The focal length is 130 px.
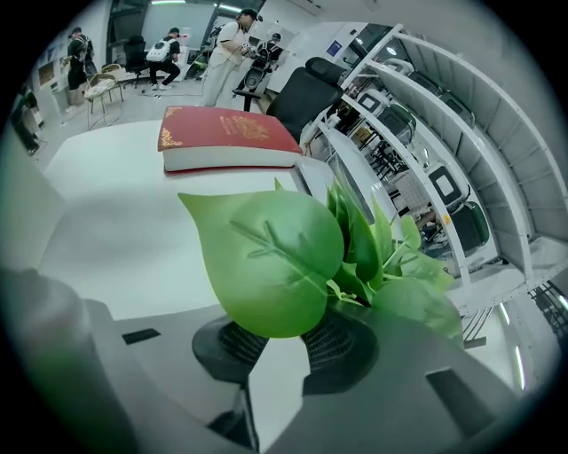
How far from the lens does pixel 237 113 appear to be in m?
0.254

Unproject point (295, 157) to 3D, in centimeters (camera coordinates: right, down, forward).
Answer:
(2.4, -16.0, 28.7)

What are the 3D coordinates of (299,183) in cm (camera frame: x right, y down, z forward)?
(16.8, -53.5, 158.0)

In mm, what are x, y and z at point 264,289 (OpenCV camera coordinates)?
(-11, 31, 62)

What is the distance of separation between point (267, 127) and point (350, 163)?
3.341 feet

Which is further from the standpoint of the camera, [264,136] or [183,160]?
[264,136]

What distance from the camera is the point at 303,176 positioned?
1461 mm

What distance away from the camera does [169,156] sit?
14.5 centimetres

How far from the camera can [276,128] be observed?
29.1 centimetres

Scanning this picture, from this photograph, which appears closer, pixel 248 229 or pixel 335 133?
pixel 248 229

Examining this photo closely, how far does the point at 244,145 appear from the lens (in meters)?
0.207

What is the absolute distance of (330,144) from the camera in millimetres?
1646

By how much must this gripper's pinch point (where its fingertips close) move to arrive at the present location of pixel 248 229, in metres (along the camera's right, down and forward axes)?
(-0.011, -0.052, -0.045)

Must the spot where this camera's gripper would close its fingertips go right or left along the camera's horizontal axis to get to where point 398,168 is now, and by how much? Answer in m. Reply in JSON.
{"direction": "right", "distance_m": 2.871}

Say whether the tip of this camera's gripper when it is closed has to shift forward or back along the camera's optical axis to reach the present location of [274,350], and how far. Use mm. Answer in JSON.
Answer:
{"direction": "forward", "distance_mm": 34}

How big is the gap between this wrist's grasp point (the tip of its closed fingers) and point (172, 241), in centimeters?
14.3

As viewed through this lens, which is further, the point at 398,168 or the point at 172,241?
the point at 398,168

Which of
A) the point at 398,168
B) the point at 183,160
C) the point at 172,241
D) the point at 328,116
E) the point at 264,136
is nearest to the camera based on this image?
the point at 172,241

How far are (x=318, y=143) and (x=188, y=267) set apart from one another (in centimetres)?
225.4

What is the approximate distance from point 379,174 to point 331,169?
1.926m

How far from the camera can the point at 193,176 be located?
7.42 inches

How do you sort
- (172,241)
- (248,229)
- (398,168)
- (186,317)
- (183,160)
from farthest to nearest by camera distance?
1. (398,168)
2. (183,160)
3. (172,241)
4. (186,317)
5. (248,229)

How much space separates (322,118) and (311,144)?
2.252 feet

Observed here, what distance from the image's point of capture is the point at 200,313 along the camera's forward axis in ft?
0.401

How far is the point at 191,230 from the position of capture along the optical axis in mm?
156

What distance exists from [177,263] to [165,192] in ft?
0.355

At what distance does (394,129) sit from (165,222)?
1403 mm
